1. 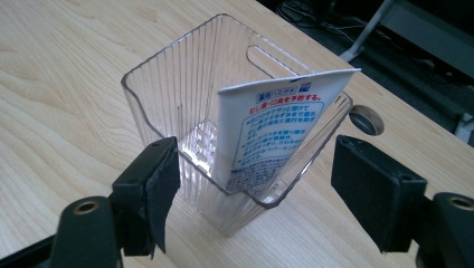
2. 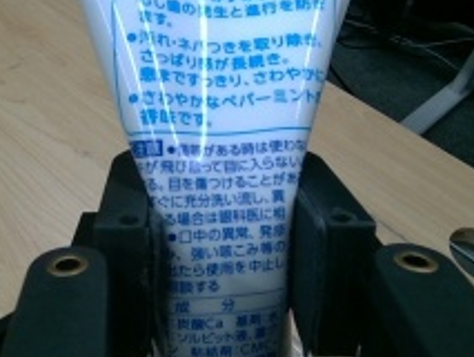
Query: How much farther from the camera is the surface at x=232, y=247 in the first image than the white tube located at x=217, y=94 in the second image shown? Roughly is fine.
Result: 119 millimeters
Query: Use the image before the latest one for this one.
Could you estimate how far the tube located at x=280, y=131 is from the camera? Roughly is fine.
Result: About 114 millimeters
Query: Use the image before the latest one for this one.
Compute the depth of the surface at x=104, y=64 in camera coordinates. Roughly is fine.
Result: About 277 millimeters
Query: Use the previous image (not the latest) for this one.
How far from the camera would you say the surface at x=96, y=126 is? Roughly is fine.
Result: About 232 millimeters
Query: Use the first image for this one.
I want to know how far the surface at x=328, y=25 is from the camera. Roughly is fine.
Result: About 1714 millimeters
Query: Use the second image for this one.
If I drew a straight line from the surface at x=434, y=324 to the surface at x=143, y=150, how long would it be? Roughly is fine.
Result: About 49 millimeters
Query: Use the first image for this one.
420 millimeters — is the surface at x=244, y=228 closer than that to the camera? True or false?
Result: True
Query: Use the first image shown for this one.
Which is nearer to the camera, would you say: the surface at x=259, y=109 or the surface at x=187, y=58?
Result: The surface at x=259, y=109
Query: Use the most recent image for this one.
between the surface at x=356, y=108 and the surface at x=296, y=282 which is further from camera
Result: The surface at x=356, y=108
